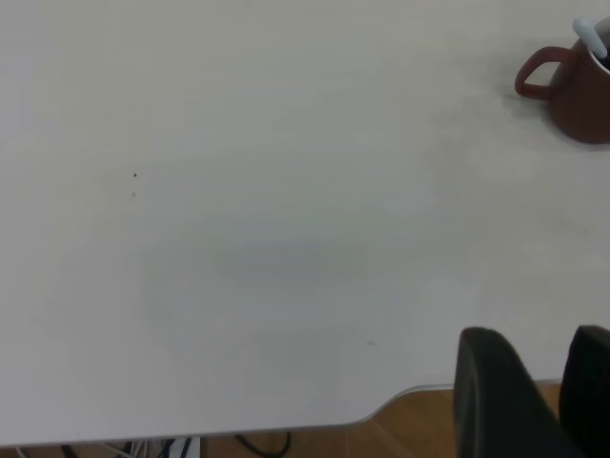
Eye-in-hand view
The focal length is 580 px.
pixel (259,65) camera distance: 60.2 cm
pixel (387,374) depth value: 46.8 cm
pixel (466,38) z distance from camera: 61.5 cm
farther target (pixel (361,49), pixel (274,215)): Pixel (361,49)
